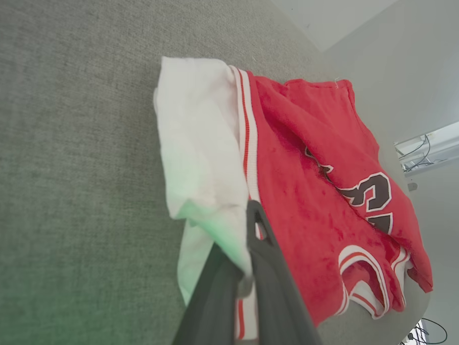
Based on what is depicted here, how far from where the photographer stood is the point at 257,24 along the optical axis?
0.23 m

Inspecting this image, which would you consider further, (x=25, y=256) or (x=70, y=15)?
(x=70, y=15)

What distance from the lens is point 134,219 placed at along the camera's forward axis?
0.379ft

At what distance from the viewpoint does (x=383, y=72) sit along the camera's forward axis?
0.81 meters

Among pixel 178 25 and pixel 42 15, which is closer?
pixel 42 15

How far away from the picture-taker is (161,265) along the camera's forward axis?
0.12 m

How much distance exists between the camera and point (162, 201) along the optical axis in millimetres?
126

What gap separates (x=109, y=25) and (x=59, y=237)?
0.10 metres

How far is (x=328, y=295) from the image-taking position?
6.56 inches

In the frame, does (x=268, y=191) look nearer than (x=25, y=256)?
No

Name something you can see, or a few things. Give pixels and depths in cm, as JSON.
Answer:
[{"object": "garment", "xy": [300, 193], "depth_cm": 18.4}]

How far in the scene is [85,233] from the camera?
0.339 feet

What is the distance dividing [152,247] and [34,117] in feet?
0.24

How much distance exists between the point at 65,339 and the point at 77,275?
22 millimetres

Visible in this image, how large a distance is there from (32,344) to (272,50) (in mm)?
253

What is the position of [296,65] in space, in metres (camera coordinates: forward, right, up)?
(0.259, 0.072, 0.116)

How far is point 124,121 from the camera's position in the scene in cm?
12.2

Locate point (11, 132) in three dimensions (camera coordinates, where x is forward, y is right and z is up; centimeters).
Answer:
(9.4, -8.1, 1.5)
